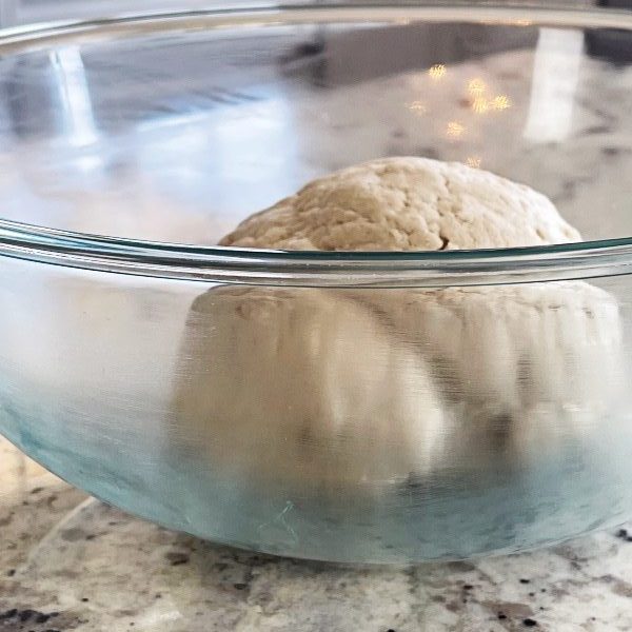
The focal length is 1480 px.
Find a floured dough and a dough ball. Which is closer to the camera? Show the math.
Floured dough: pixel (397, 341), depth: about 44.5 cm
Dough ball: pixel (407, 212), depth: about 53.6 cm
Compare the depths: 44.5 < 53.6
Answer: floured dough
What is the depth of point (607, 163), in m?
0.74
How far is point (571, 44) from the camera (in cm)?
77.6
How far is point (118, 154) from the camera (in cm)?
74.2
